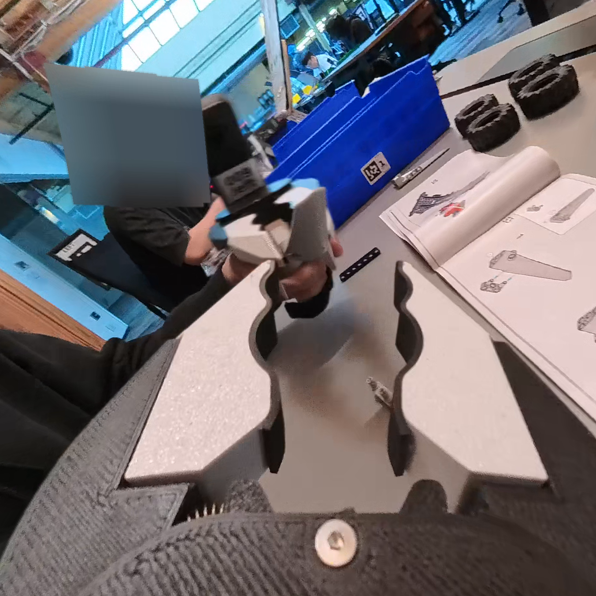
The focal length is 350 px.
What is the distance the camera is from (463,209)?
29.0 cm

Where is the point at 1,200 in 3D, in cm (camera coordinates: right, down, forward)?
(-364.7, -124.3, 491.6)

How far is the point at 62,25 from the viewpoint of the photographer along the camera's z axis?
4.374 metres

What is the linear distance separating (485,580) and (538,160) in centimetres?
31.8

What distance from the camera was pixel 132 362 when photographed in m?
0.437

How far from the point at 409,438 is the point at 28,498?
12.05 inches

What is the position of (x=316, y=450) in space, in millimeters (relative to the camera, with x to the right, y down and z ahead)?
(16, 107, 252)

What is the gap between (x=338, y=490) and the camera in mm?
216

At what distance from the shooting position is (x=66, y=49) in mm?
4510

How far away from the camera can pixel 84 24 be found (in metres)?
4.439

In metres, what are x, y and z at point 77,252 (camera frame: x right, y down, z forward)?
(-1.107, -0.241, 1.971)

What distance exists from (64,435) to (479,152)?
515 mm

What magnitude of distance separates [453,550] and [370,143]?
0.523m

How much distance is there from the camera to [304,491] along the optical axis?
23.5 cm

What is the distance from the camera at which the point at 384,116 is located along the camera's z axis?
1.584ft

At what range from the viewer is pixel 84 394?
39.7 centimetres

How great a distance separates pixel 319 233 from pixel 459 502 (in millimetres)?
133
